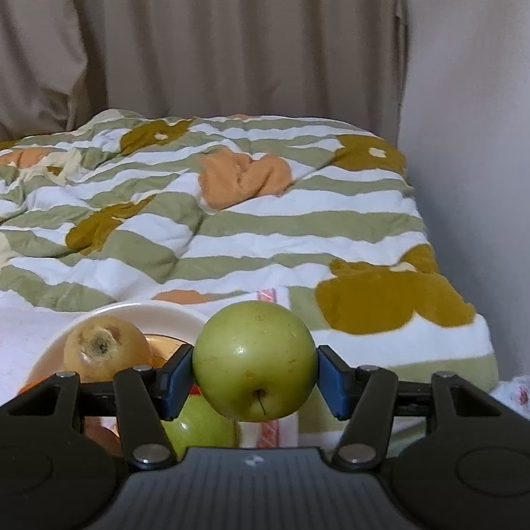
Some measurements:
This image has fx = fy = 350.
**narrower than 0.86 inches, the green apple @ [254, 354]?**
no

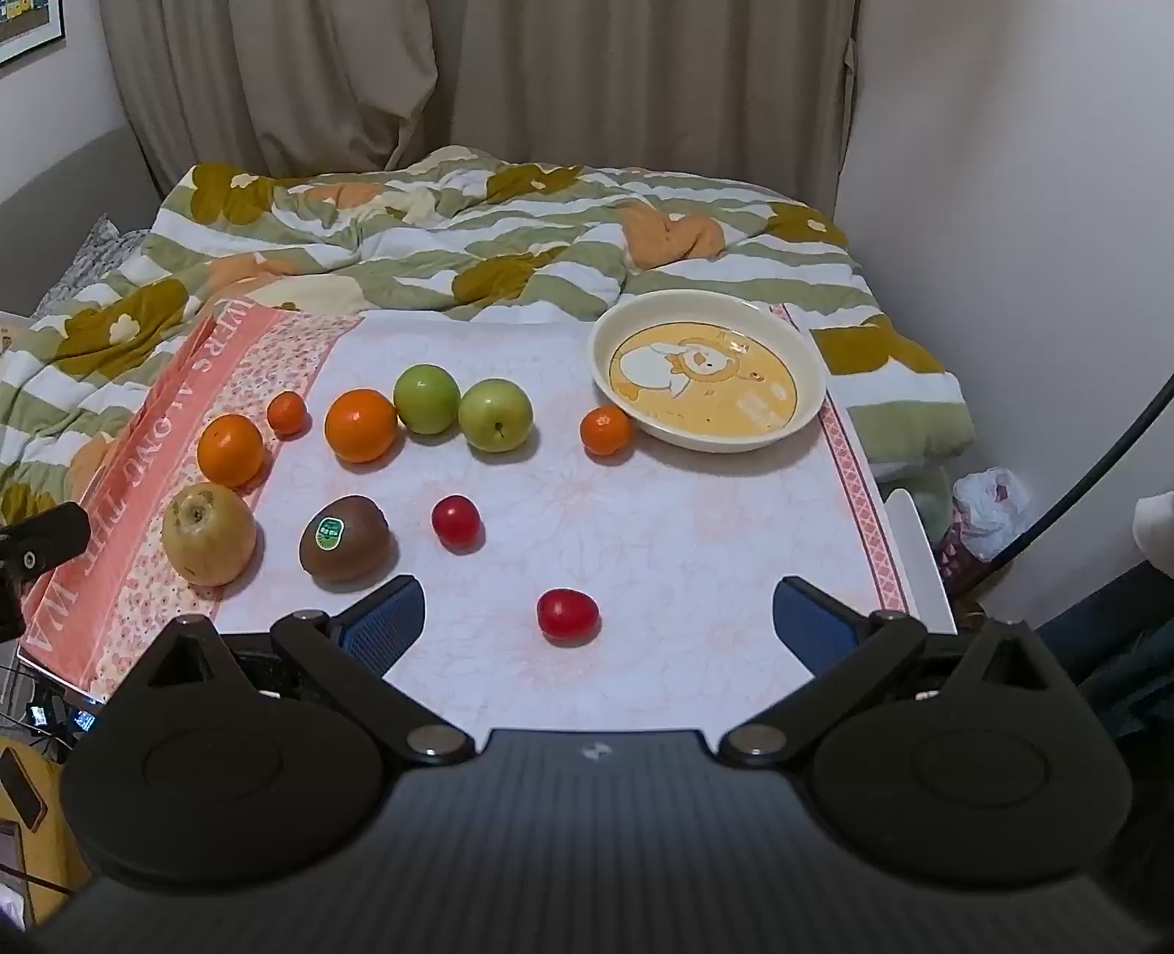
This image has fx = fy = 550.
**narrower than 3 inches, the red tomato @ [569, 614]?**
yes

